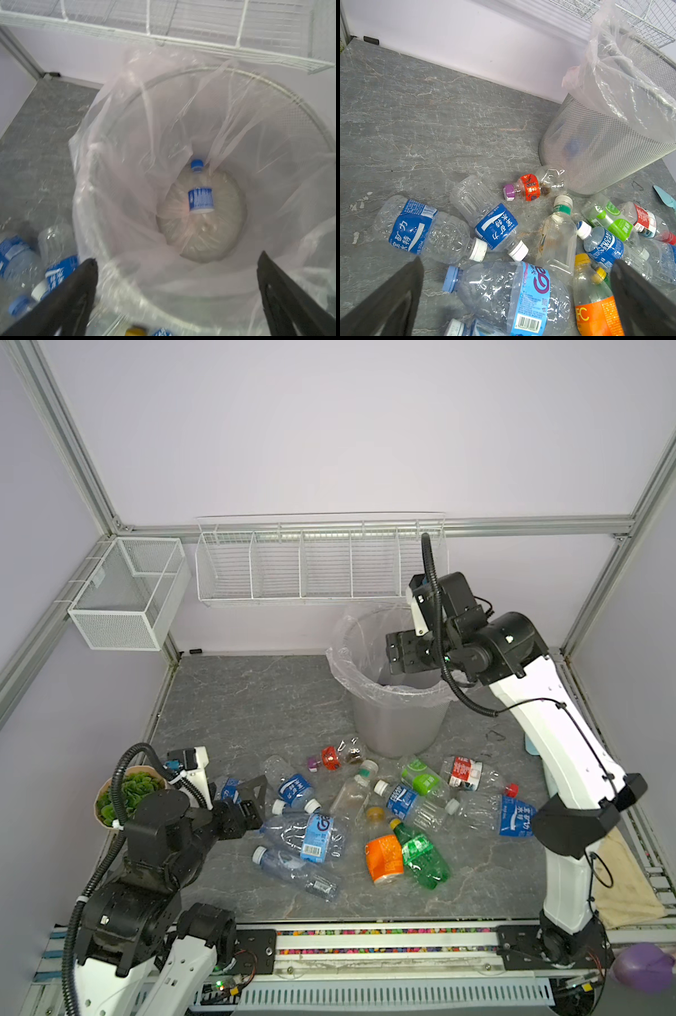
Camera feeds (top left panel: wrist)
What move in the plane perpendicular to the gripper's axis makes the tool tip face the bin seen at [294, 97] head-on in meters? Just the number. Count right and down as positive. [+0.139, -0.051]
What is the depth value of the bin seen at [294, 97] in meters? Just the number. 0.220
